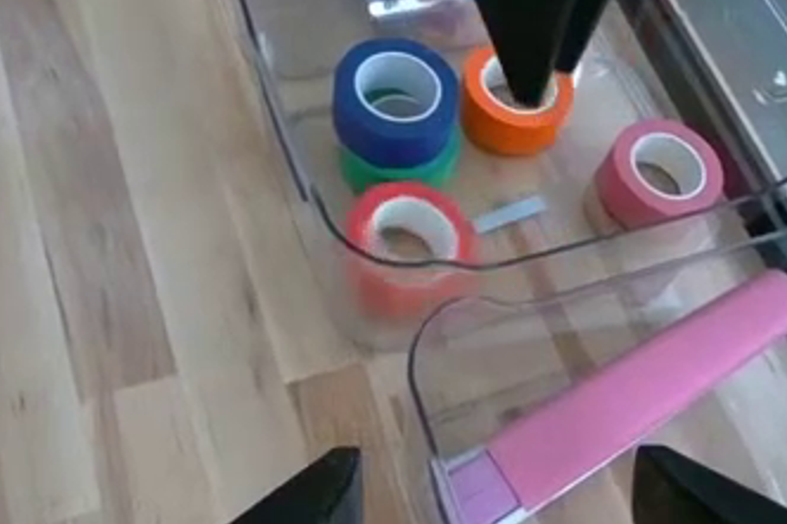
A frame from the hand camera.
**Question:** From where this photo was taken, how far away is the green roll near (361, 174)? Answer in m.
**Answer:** 0.39 m

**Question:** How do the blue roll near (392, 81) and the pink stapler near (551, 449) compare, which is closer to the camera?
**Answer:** the pink stapler

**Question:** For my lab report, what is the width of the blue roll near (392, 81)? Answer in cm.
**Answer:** 6 cm

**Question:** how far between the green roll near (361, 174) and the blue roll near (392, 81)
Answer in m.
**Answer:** 0.05 m

